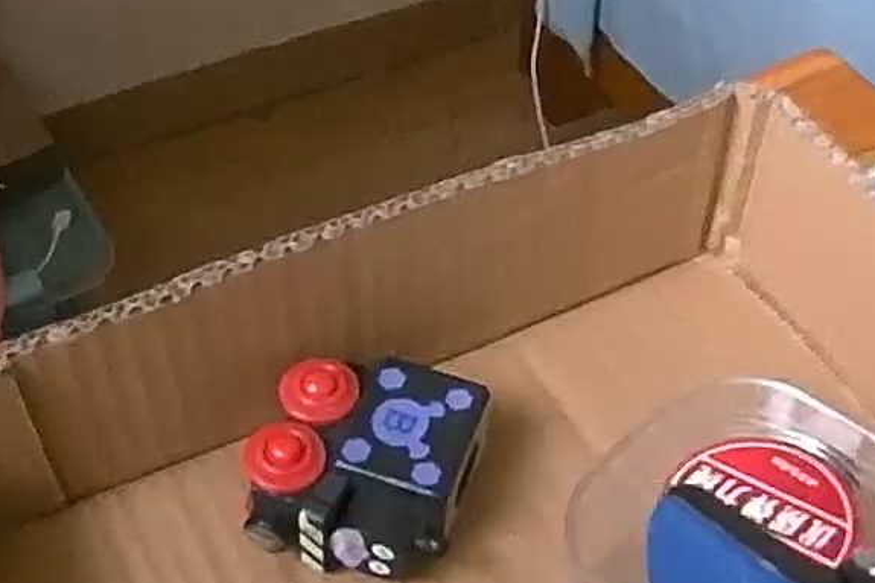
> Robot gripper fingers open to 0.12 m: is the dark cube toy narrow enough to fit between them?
Yes
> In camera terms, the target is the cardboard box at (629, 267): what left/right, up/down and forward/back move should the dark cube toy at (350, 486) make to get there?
Right: 0.084 m, then up: 0.048 m, then forward: 0.063 m
